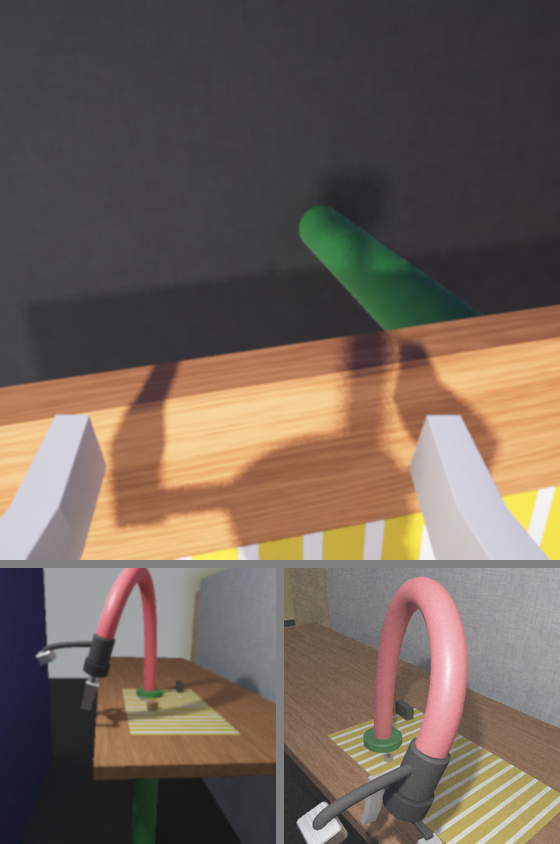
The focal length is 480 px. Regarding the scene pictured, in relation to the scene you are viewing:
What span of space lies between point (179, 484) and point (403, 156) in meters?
0.883

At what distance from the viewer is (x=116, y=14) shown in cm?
75.5

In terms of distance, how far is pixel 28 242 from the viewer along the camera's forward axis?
0.852 m

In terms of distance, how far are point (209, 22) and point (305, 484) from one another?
791 mm

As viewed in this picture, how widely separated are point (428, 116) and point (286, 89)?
289 millimetres

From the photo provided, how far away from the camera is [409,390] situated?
0.199 m

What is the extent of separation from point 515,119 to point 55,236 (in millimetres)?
924

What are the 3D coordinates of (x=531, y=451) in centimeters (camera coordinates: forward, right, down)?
(22.9, 11.7, 7.9)

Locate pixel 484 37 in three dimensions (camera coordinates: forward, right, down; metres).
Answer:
(0.911, 0.379, -0.450)

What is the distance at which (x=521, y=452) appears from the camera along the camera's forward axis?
228 mm

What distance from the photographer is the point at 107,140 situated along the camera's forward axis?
32.33 inches

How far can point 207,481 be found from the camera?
19.3 cm

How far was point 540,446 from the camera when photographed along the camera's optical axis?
0.230m

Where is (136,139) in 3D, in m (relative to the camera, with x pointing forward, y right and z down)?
(0.831, -0.254, -0.247)

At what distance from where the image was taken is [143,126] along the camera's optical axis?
826 mm

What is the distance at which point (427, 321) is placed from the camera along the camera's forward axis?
0.529 metres
